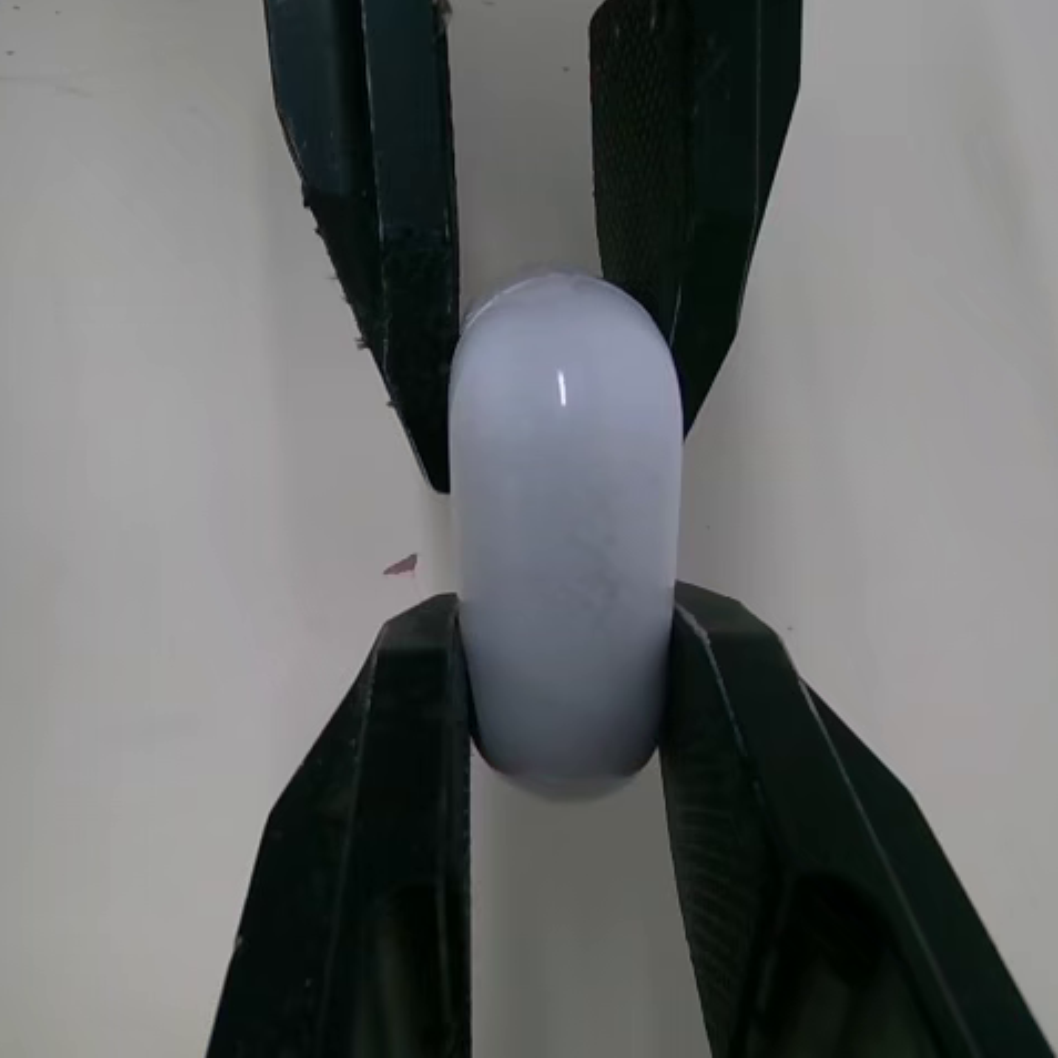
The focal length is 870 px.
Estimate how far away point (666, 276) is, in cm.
9.2
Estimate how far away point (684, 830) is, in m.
0.08
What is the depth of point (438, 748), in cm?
6.7
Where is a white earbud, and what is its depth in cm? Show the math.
Position in the image: (566, 413)
Endpoints: (566, 276), (566, 790)
Size in the image = 790 − 276 = 514 px
Actual size ≈ 4.8 cm
Depth = focal length × actual size / size in the image = 870 × 4.8 / 514 = 8.1 cm
